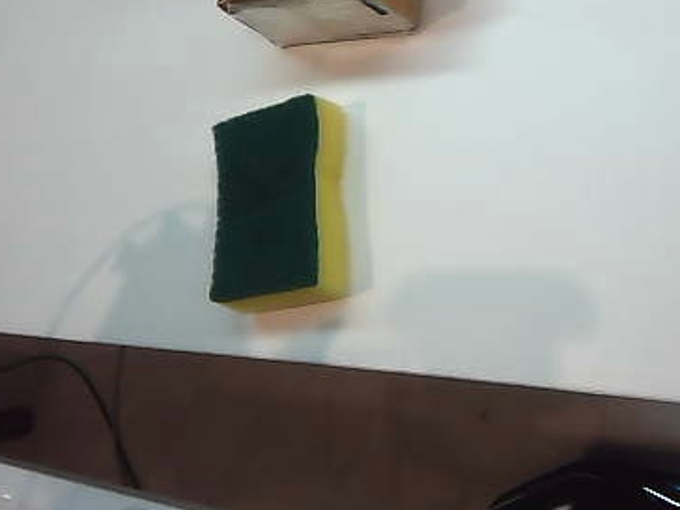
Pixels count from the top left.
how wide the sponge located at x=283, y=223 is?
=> 6.8 cm
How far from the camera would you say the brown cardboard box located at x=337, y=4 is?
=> 42.6 cm
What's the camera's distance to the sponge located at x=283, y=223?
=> 43.1 cm
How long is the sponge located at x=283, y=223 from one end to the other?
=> 10.6 cm
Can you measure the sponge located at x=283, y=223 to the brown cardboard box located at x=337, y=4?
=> 11.4 cm
